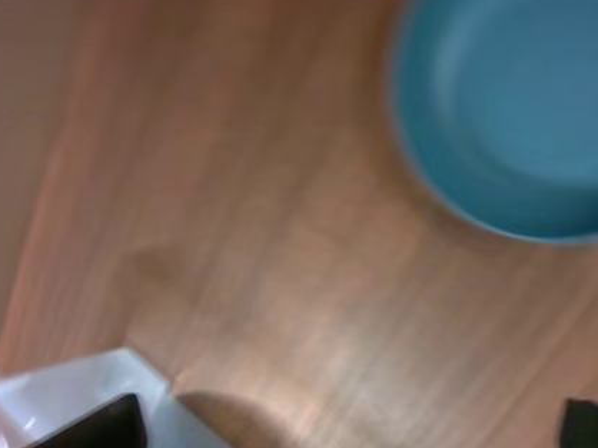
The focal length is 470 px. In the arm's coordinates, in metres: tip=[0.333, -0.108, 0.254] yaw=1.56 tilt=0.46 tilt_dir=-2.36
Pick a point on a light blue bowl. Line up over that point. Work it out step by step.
Light blue bowl: at (577, 93)
Going straight down, the gripper lands at: (485, 257)
Error right in the picture ≈ 0.057 m
Error up in the picture ≈ 0.114 m
Picture right, in the arm's axes = (cos(yaw), sin(yaw)) = (cos(1.56), sin(1.56)) = (0.011, 1.000)
Picture up, in the arm's axes = (-sin(yaw), cos(yaw)) = (-1.000, 0.011)
Move = error right × picture right + error up × picture up = 0.057 × (0.011, 1.000) + 0.114 × (-1.000, 0.011) = (-0.113, 0.058) m
New position = tip + move = (0.333, -0.108) + (-0.113, 0.058) = (0.220, -0.050) m
Distance to move = √((-0.113)² + 0.058²) = 0.127 m
Already lined up (within 0.02 m)? 0.127 ≥ 0.02, so no
